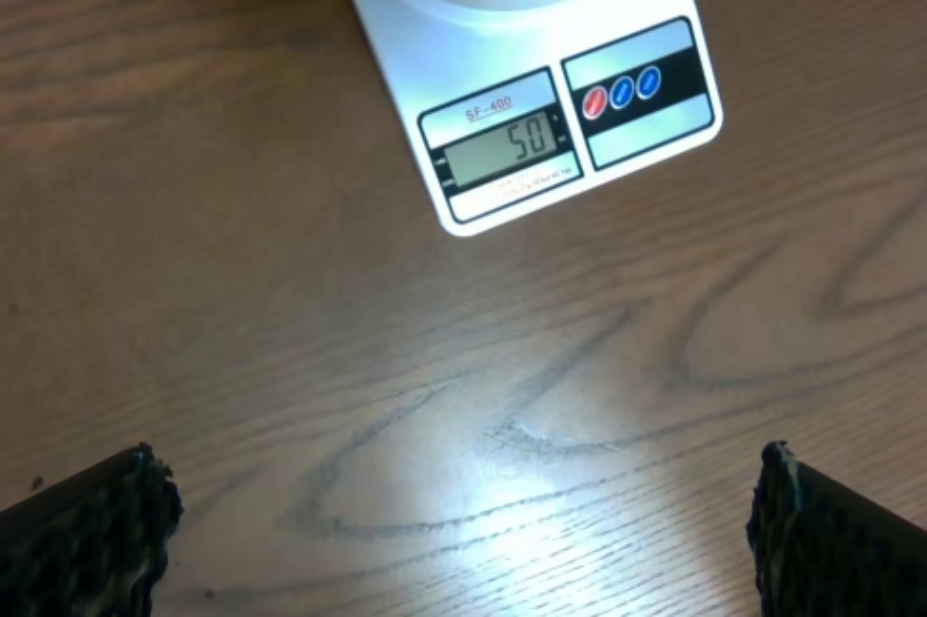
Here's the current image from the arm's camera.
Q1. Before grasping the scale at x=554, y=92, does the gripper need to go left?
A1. No

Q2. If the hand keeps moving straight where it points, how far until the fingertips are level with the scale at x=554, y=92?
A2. 22.9 cm

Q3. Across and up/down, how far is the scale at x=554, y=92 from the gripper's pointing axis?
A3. Right by 4.0 cm, up by 2.1 cm

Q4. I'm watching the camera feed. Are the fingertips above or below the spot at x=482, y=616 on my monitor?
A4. Above

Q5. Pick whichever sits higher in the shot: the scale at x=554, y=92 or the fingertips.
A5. The scale at x=554, y=92

